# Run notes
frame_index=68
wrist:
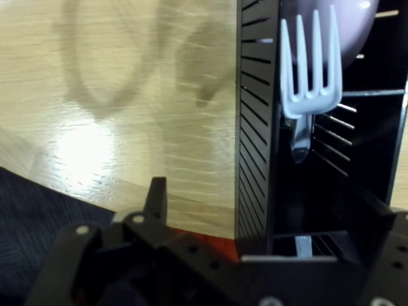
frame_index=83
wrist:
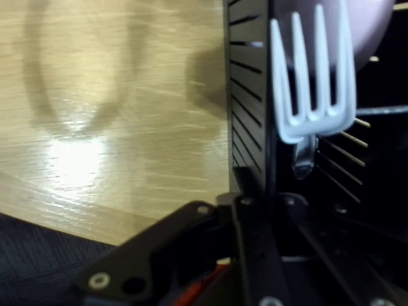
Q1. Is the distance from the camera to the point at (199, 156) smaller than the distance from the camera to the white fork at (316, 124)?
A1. No

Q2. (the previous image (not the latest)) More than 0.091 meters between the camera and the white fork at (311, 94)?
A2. Yes

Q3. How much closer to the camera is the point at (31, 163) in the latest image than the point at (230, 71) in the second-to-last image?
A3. 0.032 meters

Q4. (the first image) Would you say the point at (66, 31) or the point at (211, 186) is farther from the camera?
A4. The point at (211, 186)

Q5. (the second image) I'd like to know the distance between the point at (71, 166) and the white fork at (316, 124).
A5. Around 0.164 meters

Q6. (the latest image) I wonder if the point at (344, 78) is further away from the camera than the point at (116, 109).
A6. No

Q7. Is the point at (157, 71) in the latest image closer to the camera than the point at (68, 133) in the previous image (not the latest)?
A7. Yes

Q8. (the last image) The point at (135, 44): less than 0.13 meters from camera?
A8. No

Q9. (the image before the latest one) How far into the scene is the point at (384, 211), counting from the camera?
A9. Around 0.128 meters

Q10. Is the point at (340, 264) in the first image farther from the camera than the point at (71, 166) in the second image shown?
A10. No

